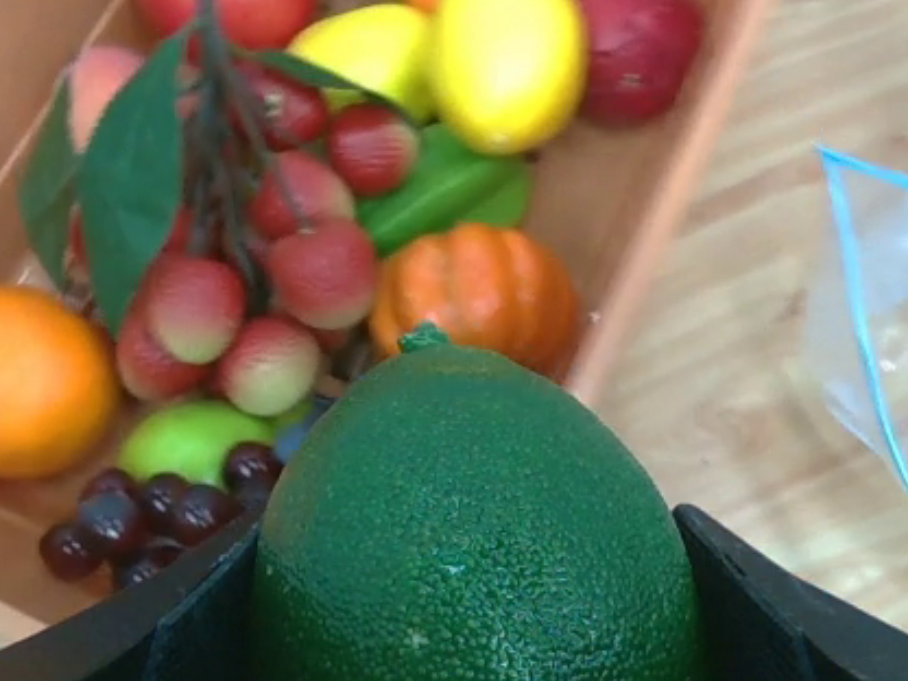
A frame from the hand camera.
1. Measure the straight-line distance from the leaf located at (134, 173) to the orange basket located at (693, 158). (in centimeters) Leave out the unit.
17
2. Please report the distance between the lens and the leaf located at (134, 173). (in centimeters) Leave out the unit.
26
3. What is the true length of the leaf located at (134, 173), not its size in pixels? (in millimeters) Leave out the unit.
77
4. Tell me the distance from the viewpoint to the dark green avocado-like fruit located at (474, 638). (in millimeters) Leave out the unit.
94
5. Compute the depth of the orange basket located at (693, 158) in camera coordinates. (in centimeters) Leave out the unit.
25
